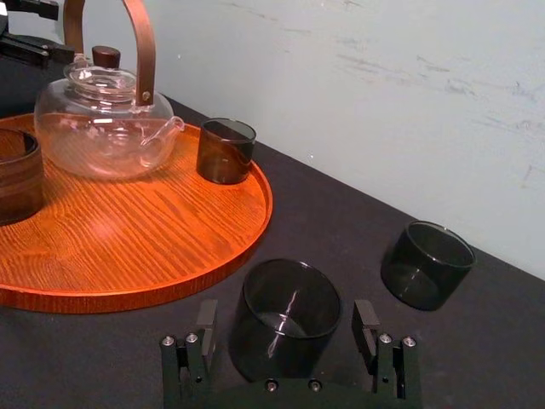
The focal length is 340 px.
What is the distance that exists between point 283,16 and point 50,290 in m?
0.449

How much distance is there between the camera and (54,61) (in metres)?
0.346

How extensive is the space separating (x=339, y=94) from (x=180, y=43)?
311 millimetres

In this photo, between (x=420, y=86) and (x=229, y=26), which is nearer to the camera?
(x=420, y=86)

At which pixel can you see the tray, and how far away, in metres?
(171, 225), 0.329 metres

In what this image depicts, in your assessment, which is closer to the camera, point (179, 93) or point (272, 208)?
point (272, 208)

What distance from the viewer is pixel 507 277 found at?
0.410 meters

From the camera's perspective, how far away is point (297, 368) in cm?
20.6

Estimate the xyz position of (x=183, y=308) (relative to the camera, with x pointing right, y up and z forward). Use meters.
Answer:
(-0.069, -0.076, 0.255)

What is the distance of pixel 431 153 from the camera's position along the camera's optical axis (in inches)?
17.63

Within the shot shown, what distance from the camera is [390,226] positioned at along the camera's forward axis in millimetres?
441

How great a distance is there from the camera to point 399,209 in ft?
1.631

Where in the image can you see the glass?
[285,327]

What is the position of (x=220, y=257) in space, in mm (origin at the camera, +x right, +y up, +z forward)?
(-49, -44, 307)

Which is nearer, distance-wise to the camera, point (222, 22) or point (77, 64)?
point (77, 64)

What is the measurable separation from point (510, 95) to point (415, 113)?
10.4 centimetres

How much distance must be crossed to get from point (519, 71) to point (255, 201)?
0.330m

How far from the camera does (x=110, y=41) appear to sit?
679 mm

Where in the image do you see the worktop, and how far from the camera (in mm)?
(341, 225), 413 mm

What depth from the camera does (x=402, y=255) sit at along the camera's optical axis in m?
0.320
